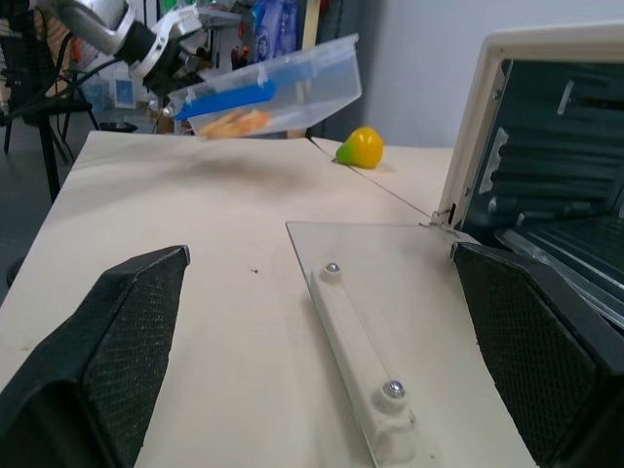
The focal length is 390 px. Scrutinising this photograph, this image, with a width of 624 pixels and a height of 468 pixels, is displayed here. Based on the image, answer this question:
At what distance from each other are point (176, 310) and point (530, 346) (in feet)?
0.25

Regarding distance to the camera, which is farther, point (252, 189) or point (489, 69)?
point (252, 189)

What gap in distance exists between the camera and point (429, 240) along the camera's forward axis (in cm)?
37.9

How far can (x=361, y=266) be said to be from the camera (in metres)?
0.31

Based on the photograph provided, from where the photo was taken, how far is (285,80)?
384mm

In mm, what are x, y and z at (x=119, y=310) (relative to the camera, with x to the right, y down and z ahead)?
(-32, 13, 65)

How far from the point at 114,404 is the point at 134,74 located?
460 millimetres

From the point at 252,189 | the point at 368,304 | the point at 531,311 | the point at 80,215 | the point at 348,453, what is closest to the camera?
the point at 531,311

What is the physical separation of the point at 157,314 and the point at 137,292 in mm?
11

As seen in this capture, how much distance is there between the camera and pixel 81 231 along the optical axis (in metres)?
0.33

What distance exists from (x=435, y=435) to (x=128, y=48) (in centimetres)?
45.9

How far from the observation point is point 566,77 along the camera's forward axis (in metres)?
0.30

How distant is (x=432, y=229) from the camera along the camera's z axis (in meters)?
0.40

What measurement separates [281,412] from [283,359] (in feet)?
0.11

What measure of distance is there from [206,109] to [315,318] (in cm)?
27.9

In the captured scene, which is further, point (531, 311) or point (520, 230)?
point (520, 230)

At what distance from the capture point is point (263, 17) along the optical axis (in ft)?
3.72

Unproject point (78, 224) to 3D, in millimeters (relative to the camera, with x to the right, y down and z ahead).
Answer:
(-201, -6, 336)

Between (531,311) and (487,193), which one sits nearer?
(531,311)

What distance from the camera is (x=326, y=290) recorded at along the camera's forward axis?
0.780ft

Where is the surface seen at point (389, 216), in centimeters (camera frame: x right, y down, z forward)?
(9.2, -1.7, 43.3)

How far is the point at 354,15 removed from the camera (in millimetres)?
1002

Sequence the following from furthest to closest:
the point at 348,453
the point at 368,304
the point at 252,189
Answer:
1. the point at 252,189
2. the point at 368,304
3. the point at 348,453
